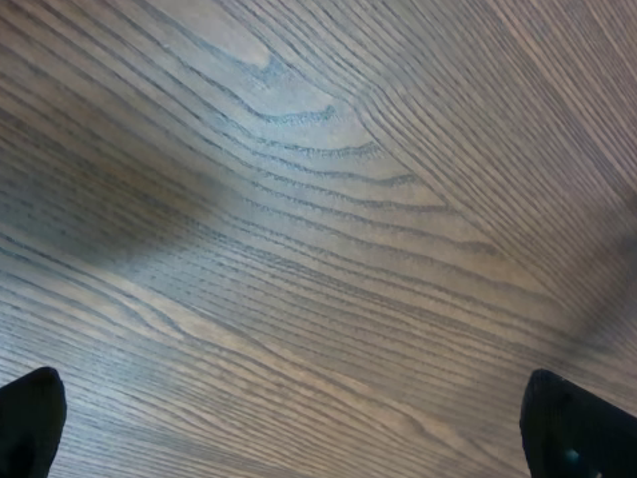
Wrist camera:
Q1. dist point [460, 106] to point [506, 76], in cm? Leave out the unit.
A1. 3.3

Q2. What's farther from the viewpoint: point [342, 394] or point [460, 106]?
A2. point [342, 394]

Q3. What depth would a depth sensor at the camera report for point [310, 203], in cm? Leave out the unit.
A3. 22.3

Q4. Compared with point [339, 387], is point [246, 227] closer to the camera?
A4. yes

Q5. Say the depth of point [490, 36]. Give it in cm. Leave out the unit.
A5. 23.3

